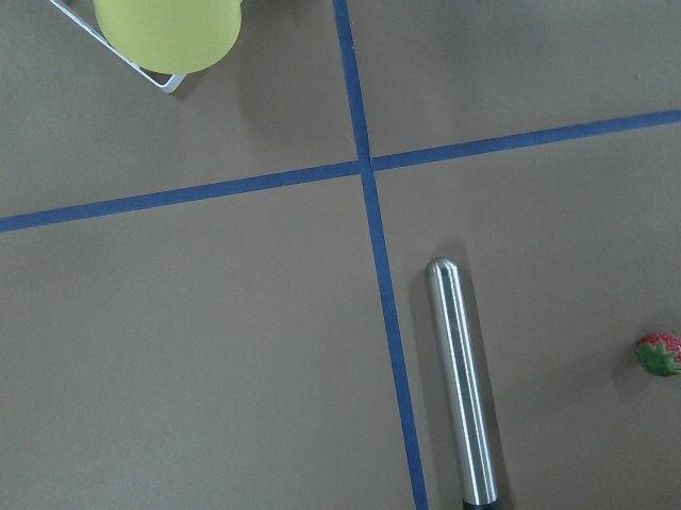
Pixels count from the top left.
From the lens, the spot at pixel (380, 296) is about 14.0 inches away.
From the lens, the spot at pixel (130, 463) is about 13.9 inches away.
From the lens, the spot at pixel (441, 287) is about 13.5 inches away.
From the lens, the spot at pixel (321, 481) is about 14.1 inches away.
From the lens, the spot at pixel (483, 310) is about 14.1 inches away.
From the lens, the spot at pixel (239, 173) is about 13.8 inches away.
